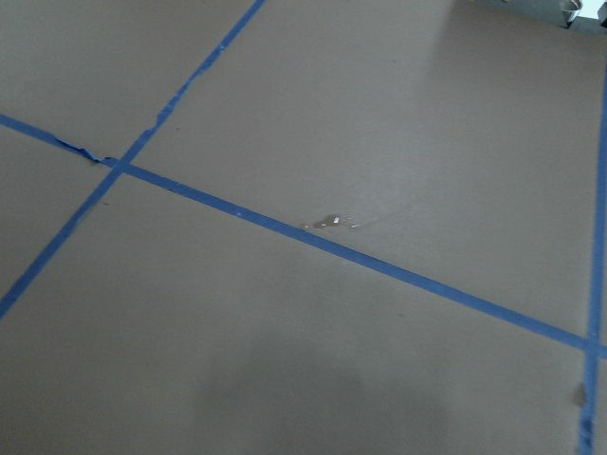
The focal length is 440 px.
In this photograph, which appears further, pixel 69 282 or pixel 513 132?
pixel 513 132

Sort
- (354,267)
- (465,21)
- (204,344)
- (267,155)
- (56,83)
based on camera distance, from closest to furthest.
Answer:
(204,344) < (354,267) < (267,155) < (56,83) < (465,21)

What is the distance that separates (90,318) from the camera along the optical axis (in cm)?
30.7

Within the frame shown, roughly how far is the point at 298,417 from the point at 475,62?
1.361 feet

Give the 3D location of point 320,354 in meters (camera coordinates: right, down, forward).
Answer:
(0.011, 0.090, 0.307)

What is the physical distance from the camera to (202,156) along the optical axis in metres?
0.388

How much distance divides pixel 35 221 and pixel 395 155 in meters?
0.307

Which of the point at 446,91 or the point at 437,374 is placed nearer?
the point at 437,374

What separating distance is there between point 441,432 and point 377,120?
10.91 inches

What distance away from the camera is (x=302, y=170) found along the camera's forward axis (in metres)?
0.389

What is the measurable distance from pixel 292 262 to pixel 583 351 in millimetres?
226

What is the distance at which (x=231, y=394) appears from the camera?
288 mm

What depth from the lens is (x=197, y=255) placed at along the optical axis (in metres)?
0.338

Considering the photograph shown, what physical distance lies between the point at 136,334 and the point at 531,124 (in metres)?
0.413

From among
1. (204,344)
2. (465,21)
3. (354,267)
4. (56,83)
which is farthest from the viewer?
(465,21)

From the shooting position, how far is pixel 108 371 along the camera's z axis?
289 millimetres

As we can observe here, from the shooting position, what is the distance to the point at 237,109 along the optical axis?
1.382ft

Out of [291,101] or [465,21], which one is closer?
[291,101]

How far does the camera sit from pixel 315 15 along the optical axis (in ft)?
1.664

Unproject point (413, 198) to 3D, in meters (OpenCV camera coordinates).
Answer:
(0.095, -0.024, 0.383)

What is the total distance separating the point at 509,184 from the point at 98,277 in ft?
1.166

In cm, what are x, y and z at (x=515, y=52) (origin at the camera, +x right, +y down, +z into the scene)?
(24.1, -19.9, 50.1)

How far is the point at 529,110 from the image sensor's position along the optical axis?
45.3cm
